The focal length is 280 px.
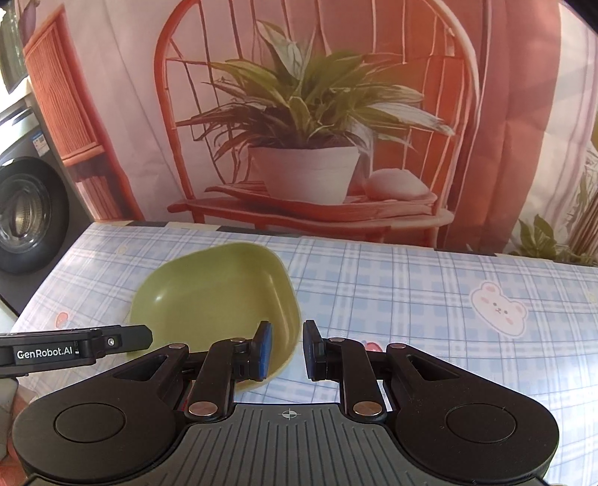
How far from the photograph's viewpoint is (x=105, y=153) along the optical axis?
15.54 inches

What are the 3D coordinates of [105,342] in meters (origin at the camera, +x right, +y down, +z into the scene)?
(-0.117, 0.053, 0.147)

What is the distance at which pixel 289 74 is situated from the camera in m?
0.266

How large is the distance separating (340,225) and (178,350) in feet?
1.131

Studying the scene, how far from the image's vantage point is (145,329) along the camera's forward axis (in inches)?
6.75

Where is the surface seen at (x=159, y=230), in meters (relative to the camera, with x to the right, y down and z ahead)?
(-0.183, -0.044, 0.373)

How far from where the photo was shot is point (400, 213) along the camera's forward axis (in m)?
0.374

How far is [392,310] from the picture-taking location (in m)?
0.229

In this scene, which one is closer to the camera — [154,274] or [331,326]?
[331,326]

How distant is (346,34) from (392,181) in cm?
19.8

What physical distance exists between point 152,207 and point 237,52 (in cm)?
32.4

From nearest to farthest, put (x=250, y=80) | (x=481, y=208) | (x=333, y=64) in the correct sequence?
(x=333, y=64), (x=250, y=80), (x=481, y=208)

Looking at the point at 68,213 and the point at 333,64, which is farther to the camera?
the point at 68,213

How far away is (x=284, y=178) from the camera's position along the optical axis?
0.372 metres

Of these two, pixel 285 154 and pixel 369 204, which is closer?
pixel 285 154

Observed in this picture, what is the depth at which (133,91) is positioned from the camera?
1.001 ft

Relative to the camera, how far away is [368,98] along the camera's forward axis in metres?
0.266

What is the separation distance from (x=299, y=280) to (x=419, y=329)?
4.77 inches

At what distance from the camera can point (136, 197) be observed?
0.458 metres

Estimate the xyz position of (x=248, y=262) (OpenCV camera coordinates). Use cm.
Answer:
(-3.6, 0.2, 26.4)

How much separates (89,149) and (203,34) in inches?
12.38

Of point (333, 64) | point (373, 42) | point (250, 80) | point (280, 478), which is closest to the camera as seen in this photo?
point (280, 478)

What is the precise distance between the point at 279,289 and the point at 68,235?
4.152ft
